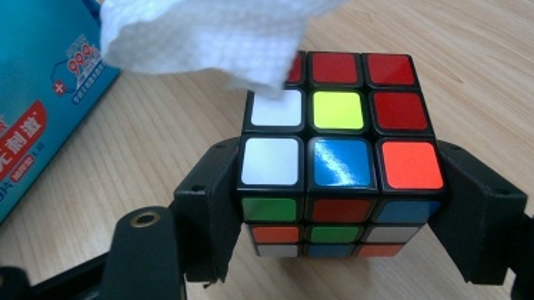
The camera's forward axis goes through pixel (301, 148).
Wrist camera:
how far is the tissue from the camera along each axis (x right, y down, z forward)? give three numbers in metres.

(-0.017, -0.031, 0.078)

